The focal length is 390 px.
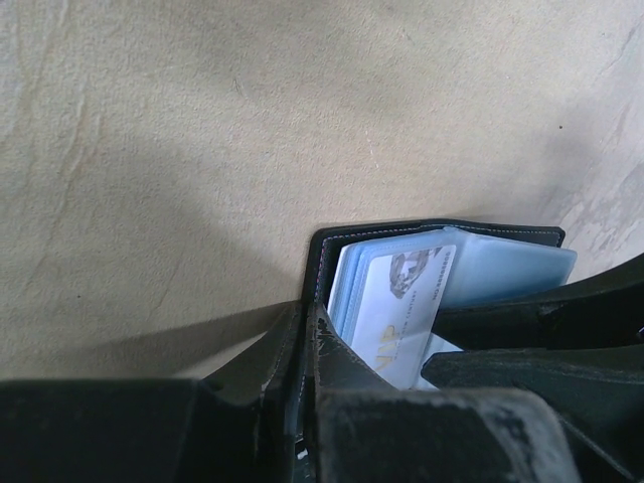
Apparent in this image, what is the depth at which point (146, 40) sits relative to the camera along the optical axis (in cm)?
8.7

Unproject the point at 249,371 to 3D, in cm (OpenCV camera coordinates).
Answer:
(-1.6, 2.6, 8.1)

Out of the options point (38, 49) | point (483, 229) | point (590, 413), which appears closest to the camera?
point (38, 49)

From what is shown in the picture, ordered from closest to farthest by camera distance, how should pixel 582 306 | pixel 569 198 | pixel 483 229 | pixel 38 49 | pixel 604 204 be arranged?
1. pixel 38 49
2. pixel 582 306
3. pixel 483 229
4. pixel 569 198
5. pixel 604 204

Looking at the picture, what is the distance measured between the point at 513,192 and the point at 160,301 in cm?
19.2

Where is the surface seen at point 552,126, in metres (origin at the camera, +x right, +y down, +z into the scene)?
(0.126, -0.066, 0.216)

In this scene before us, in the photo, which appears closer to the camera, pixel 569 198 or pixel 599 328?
pixel 599 328

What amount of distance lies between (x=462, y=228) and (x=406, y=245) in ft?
0.151

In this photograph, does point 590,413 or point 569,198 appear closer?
point 590,413

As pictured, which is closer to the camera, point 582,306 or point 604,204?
point 582,306

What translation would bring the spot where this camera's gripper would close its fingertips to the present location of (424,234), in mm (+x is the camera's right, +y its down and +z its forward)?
(51, -29, 24)

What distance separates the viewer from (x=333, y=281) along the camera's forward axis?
0.498ft

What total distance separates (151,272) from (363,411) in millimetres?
95

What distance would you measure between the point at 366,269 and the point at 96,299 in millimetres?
91

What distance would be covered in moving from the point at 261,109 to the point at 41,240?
64mm

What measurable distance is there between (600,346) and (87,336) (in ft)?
0.673

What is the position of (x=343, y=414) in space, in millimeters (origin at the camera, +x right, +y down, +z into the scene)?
(1, 14, 31)

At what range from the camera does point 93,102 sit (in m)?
0.085

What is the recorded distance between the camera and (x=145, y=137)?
95 millimetres

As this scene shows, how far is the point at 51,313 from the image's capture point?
98 millimetres

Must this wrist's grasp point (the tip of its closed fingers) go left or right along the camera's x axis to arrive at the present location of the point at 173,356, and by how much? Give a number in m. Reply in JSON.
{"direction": "left", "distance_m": 0.042}

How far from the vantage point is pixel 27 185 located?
0.085 m

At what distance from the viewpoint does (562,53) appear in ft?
0.630

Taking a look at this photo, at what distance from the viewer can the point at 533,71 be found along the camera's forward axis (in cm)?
18.2

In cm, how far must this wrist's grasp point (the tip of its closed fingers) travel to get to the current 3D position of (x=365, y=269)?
2.8

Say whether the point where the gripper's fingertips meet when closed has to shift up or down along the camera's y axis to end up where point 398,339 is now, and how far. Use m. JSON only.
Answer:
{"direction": "down", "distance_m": 0.020}

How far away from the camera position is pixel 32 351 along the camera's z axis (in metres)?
0.099
